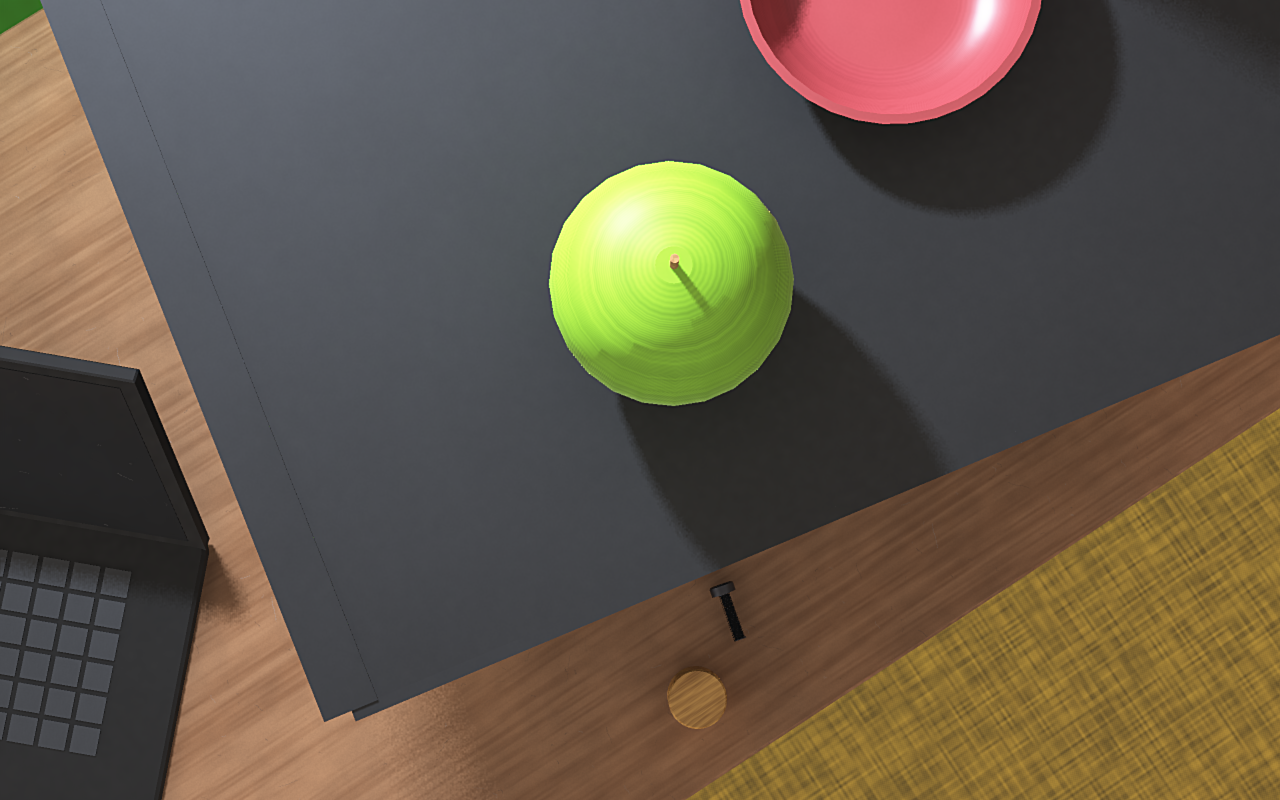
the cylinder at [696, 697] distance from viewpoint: 38.0 in.
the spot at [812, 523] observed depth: 19.9 in.
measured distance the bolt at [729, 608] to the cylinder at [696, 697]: 2.3 in.
